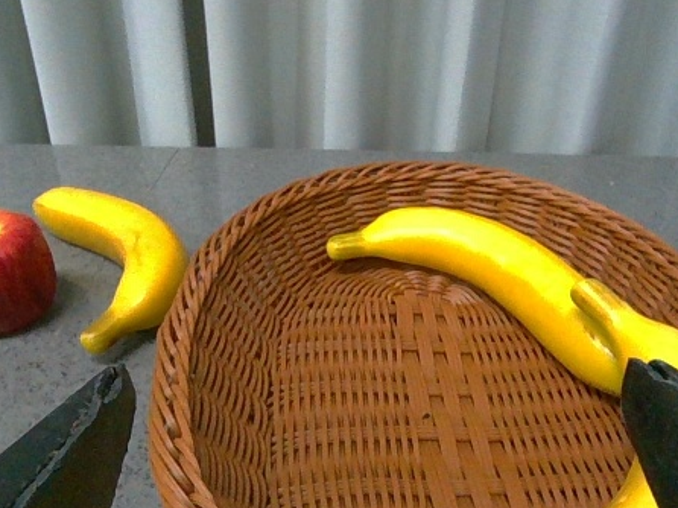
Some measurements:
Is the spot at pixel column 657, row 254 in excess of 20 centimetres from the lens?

yep

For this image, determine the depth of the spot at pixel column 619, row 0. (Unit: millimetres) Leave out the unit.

562

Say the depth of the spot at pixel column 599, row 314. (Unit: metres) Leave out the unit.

0.286

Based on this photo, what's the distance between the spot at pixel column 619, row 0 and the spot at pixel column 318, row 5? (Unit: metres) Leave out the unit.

0.279

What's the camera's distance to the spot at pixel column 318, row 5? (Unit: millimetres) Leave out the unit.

573

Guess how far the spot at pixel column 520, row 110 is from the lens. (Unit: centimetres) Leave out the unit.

63.8

